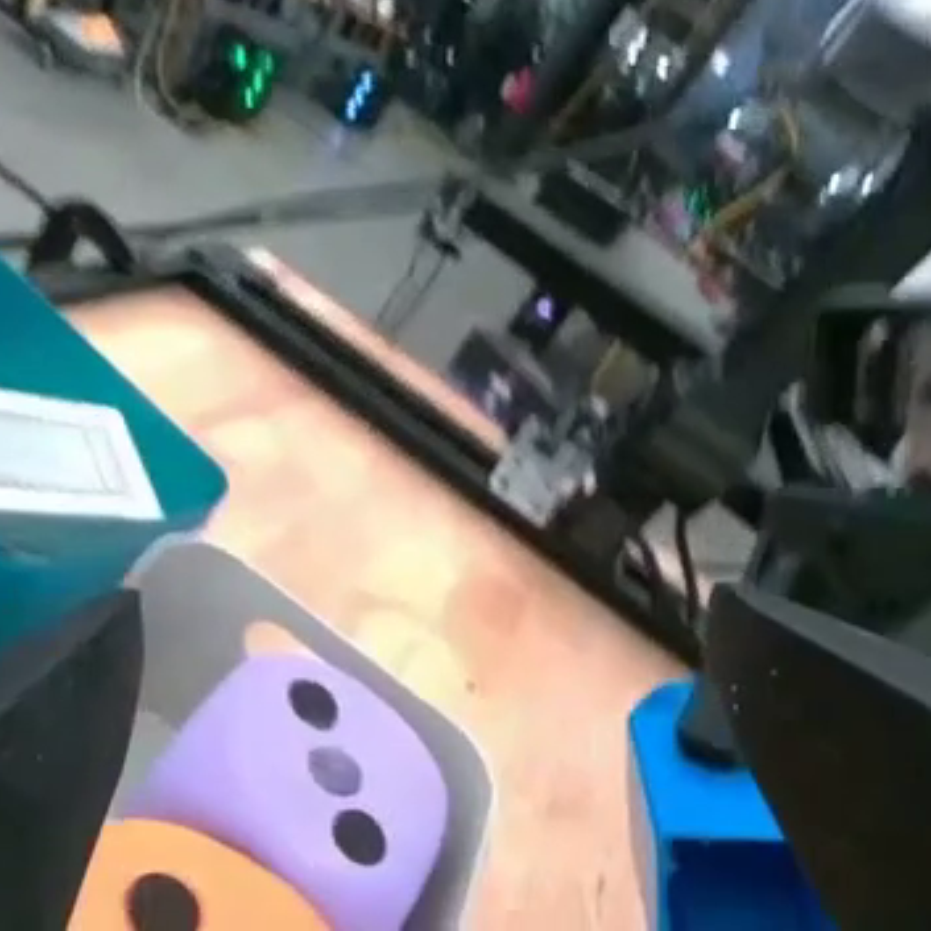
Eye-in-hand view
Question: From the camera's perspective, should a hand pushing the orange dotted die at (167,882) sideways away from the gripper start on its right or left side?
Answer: right

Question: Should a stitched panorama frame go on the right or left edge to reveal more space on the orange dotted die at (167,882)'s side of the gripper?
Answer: left

